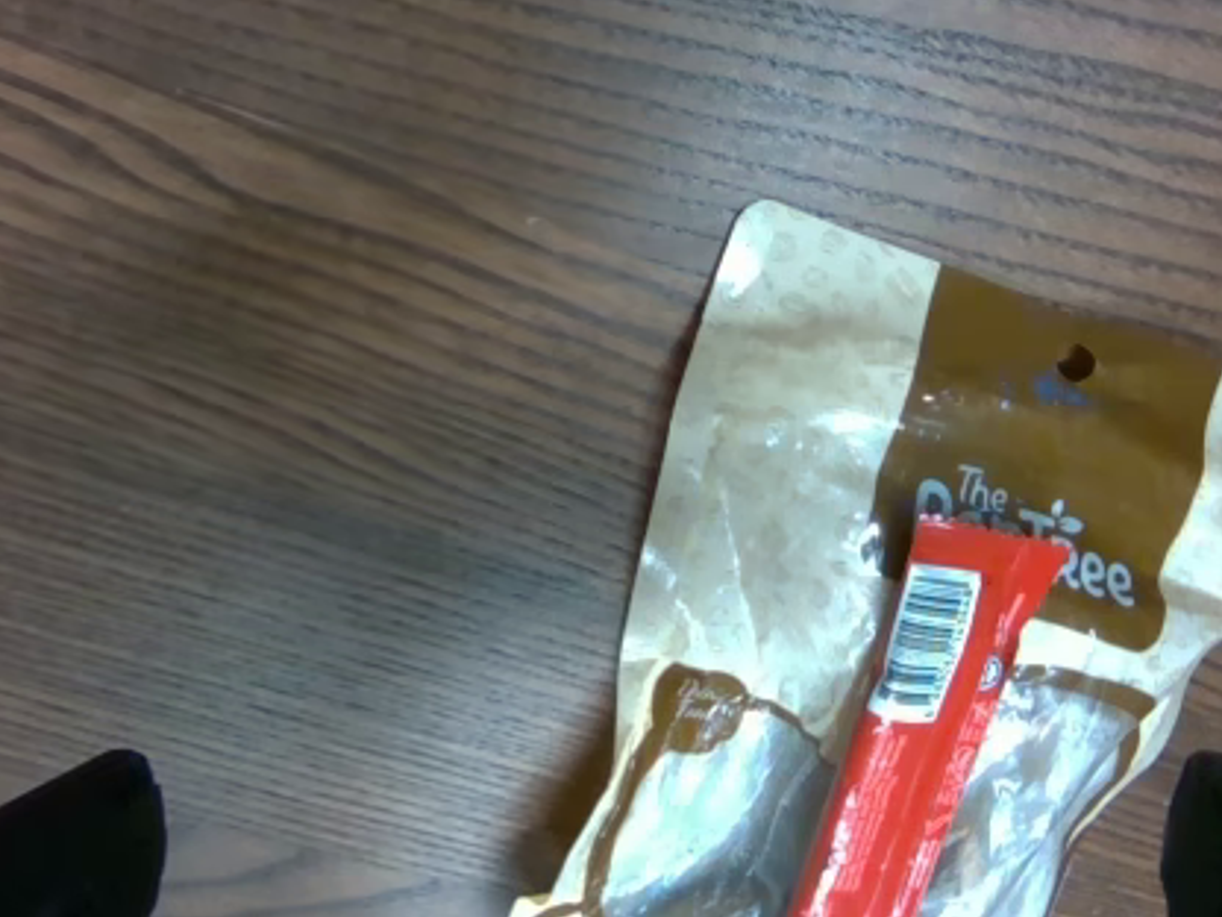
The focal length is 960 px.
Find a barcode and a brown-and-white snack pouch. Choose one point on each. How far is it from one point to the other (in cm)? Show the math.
Barcode: pixel (944, 586), depth: about 19.0 cm
Brown-and-white snack pouch: pixel (897, 392), depth: about 19.9 cm
Offset in the image plane: about 4.0 cm
Depth offset = 19.9 - 19.0 = 0.9 cm
Distance = sqrt(offset in the image plane^2 + depth offset^2) = sqrt(4.0^2 + 0.9^2) = 4.1 cm
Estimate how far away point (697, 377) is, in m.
0.201
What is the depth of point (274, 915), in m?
0.243
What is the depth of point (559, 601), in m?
0.219
